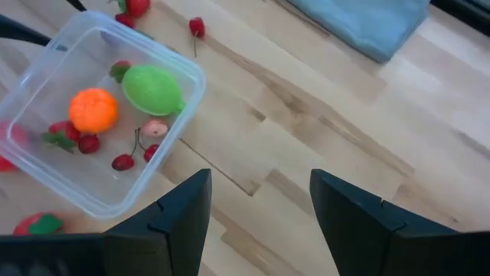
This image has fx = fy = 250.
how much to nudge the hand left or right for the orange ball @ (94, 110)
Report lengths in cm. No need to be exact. For the fingers to line up with the orange ball @ (94, 110), the hand should shift 17 centimetres to the left.
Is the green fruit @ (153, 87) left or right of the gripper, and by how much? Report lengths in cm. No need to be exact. The off-center distance of the green fruit @ (153, 87) from the gripper centerline is 11 centimetres to the left.
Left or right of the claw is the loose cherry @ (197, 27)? With respect to the fingers, the loose cherry @ (197, 27) is located on the left.
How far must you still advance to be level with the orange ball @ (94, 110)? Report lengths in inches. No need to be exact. In the gripper's forward direction, the gap from the tips to the orange ball @ (94, 110) measures 7 inches.
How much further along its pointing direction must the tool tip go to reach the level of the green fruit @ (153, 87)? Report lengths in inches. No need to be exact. Counting only the direction the gripper points, the green fruit @ (153, 87) is ahead of the jaw tips by 7 inches.
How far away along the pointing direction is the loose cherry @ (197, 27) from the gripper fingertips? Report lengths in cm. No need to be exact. Along the tool axis, the loose cherry @ (197, 27) sits beyond the tool tip by 26 centimetres.
